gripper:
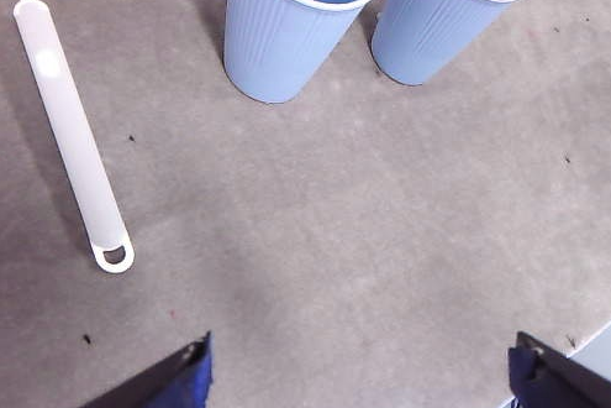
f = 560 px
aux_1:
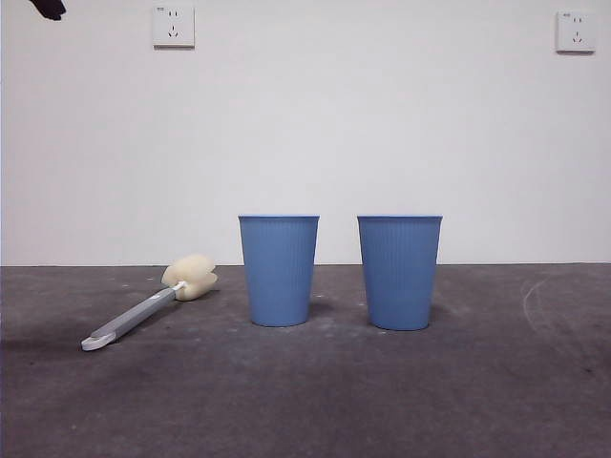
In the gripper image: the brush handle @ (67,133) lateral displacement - 16.0 cm to the left
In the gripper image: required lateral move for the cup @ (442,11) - right
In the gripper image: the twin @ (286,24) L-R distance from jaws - 4.1 cm to the left
